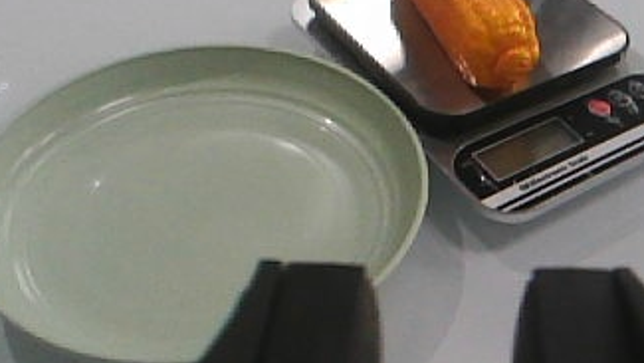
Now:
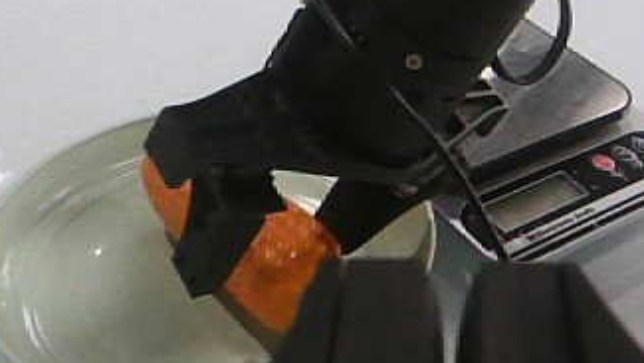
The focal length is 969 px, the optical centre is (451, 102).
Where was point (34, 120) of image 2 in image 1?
[21, 56]
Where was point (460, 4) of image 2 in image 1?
moved
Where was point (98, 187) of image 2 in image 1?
[86, 131]
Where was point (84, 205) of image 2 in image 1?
[73, 149]
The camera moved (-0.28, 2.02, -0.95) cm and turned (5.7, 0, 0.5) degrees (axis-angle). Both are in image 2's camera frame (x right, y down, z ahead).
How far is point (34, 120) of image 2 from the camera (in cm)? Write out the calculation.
Same point in image 1: (21, 56)
Lens distortion: small
Corrected for the turn = (21, 56) rotated by (-5.7, 0, -0.5) degrees = (21, 156)
Shift in y = 156 - 120 = 36 px
Pixels from centre = 156 - 102 = 54 px
Depth = (focal length * move down - pixels from centre * move ahead) / shift = (969 * 2.02 - 54 * (-0.95)) / 36 = (1957.38 - (-51.3)) / 36 = 2008.68 / 36 = 55.8 cm
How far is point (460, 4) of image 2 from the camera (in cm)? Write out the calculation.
Same point in image 1: it moved, so can't triangulate
Depth ~ 30.8 cm
